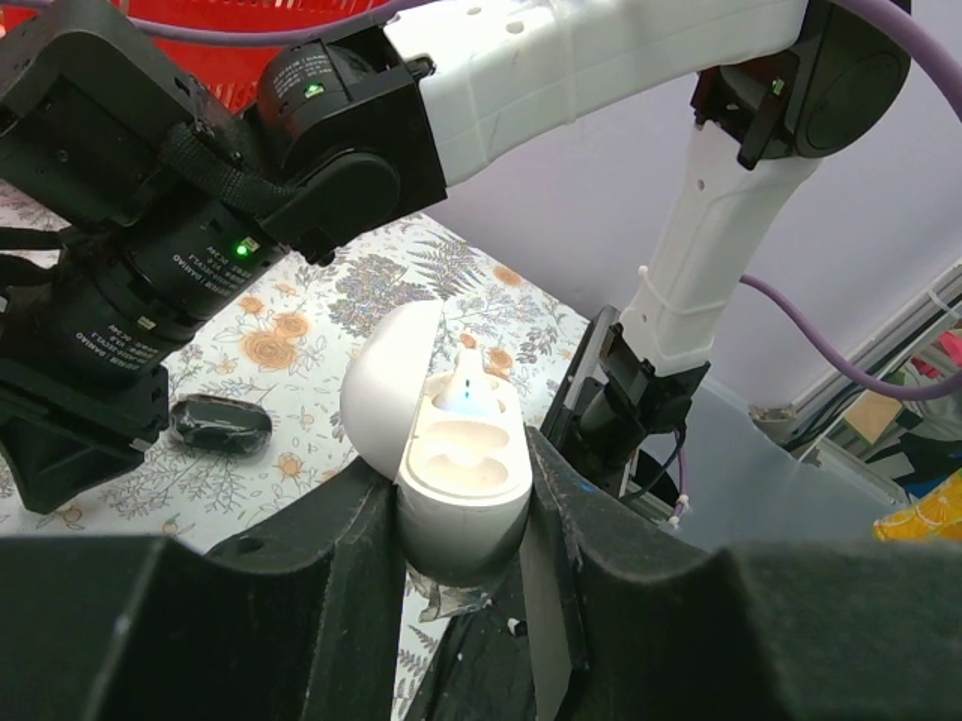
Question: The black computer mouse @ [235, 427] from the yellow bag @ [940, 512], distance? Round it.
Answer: They're about 0.74 m apart.

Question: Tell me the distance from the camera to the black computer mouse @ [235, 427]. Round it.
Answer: Maybe 0.40 m.

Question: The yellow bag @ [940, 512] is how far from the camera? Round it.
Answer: Its depth is about 0.65 m.

